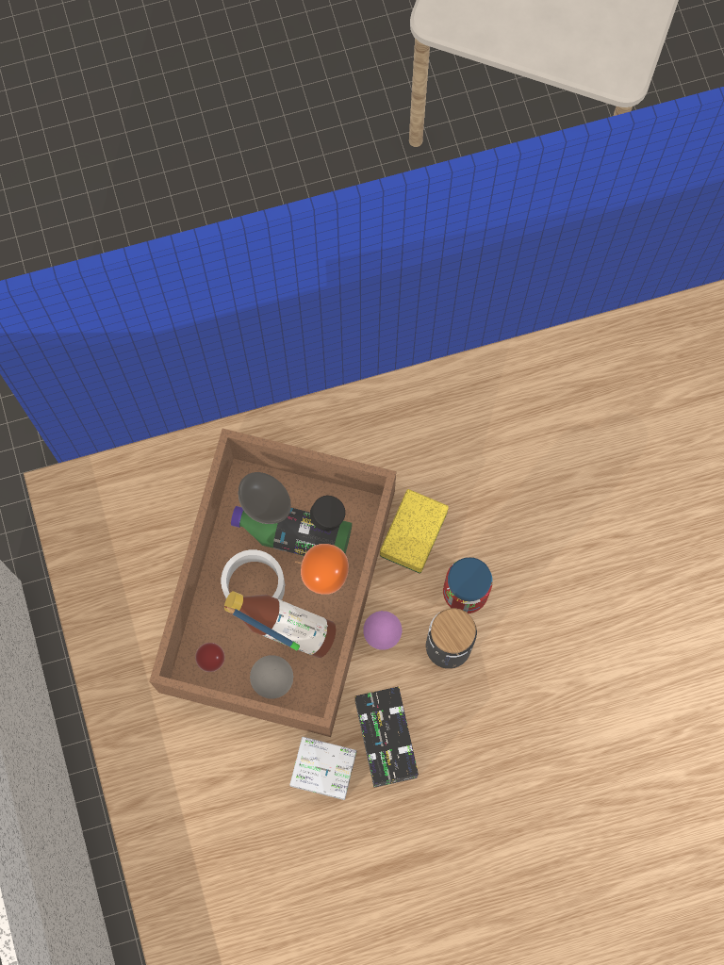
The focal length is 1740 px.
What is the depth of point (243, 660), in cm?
255.5
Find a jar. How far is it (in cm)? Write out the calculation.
Location: (451, 638)
Edges: (429, 631), (472, 645)
Size in pixels = sqrt((472 - 429)^2 + (645 - 631)^2) = 45 px
Actual size ≈ 6.4 cm
Depth = focal length * actual size / size in pixels = 1740 * 6.4 / 45 = 247.5 cm
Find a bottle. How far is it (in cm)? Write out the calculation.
Location: (286, 622)
Edges: (226, 598), (331, 642)
Size in pixels = sqrt((331 - 226)^2 + (642 - 598)^2) = 114 px
Actual size ≈ 16.8 cm
Depth = focal length * actual size / size in pixels = 1740 * 16.8 / 114 = 256.4 cm
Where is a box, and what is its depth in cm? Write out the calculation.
Location: (386, 737)
Edges: (376, 691), (396, 782)
Size in pixels = sqrt((396 - 376)^2 + (782 - 691)^2) = 93 px
Actual size ≈ 13.1 cm
Depth = focal length * actual size / size in pixels = 1740 * 13.1 / 93 = 245.1 cm
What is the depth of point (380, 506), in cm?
249.2
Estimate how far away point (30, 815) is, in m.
2.683
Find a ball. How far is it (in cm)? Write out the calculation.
Location: (382, 629)
Edges: (363, 630), (401, 630)
Size in pixels = 401 - 363 = 38 px
Actual size ≈ 5.5 cm
Depth = focal length * actual size / size in pixels = 1740 * 5.5 / 38 = 251.8 cm
